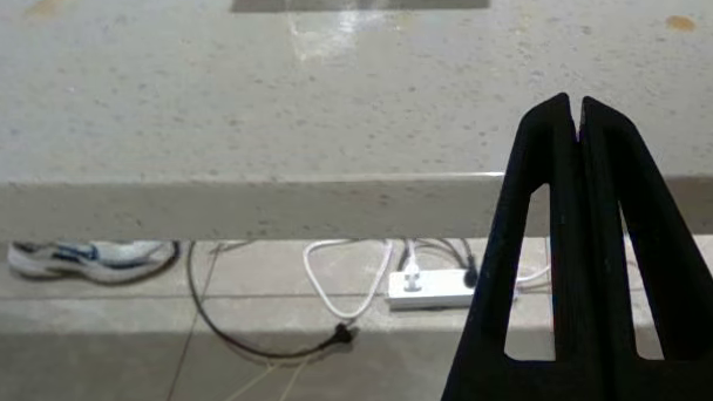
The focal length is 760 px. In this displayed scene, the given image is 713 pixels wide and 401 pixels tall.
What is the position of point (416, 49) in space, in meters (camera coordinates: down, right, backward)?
(-0.079, 0.032, -0.401)

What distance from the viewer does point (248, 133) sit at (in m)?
0.366

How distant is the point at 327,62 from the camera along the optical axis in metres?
0.399

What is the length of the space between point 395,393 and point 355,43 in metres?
0.905

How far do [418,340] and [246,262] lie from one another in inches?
14.42

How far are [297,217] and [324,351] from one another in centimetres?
97.7

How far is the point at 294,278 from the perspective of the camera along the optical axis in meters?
1.419

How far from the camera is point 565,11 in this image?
0.413 metres

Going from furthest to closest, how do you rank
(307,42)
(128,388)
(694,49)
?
(128,388) > (307,42) > (694,49)

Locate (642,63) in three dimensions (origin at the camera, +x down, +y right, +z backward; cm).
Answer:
(-7.0, 14.7, -37.3)

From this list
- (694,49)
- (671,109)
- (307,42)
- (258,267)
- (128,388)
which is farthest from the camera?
(258,267)

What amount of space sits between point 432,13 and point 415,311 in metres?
0.954

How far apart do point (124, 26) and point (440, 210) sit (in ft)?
0.701

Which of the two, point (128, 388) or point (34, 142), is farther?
point (128, 388)

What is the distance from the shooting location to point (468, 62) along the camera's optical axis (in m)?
0.388

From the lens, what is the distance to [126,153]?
0.365 m

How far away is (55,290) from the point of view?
1.476m

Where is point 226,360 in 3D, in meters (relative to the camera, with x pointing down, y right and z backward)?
(0.260, -0.202, -1.318)

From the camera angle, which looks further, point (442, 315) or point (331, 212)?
point (442, 315)

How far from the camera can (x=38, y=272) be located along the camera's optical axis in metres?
1.491

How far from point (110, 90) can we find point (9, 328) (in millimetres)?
1160

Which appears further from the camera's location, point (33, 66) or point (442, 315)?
point (442, 315)

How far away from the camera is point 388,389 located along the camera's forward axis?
1234 millimetres
